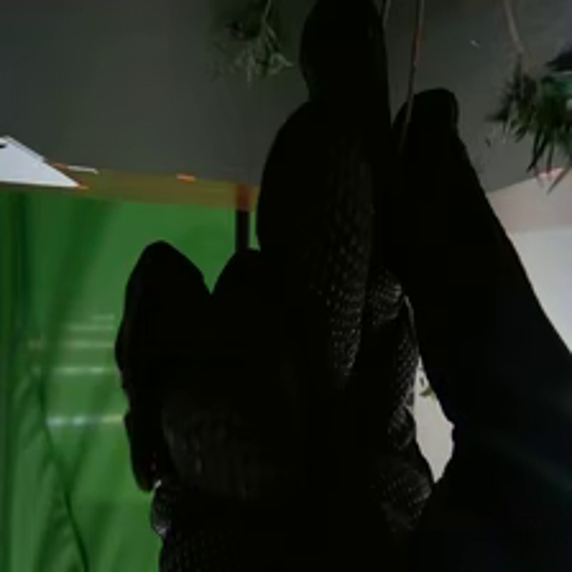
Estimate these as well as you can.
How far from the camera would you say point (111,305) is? I'd estimate 119.6cm.
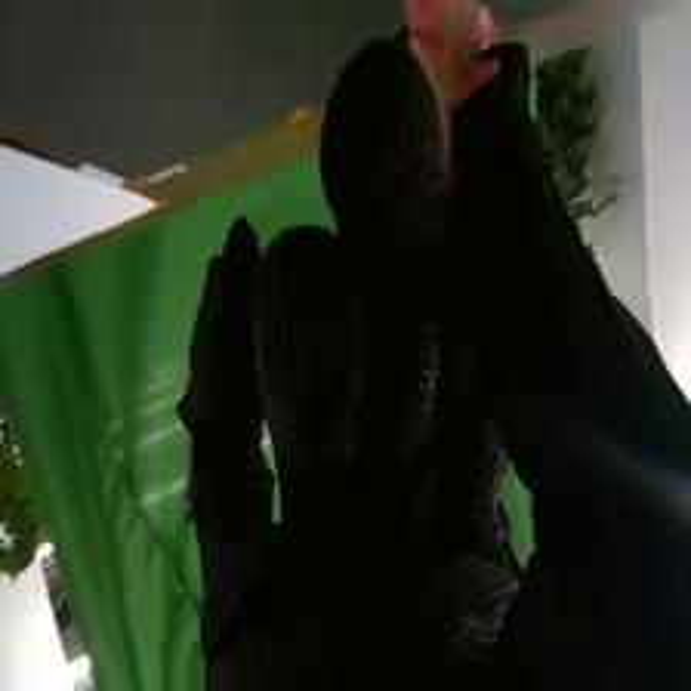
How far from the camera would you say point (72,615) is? I'd estimate 120.7cm.
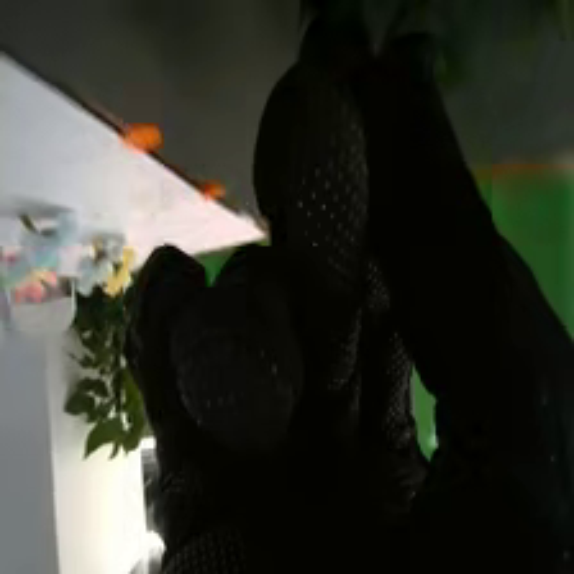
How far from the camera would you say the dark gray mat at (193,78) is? I'd estimate 11.7cm.
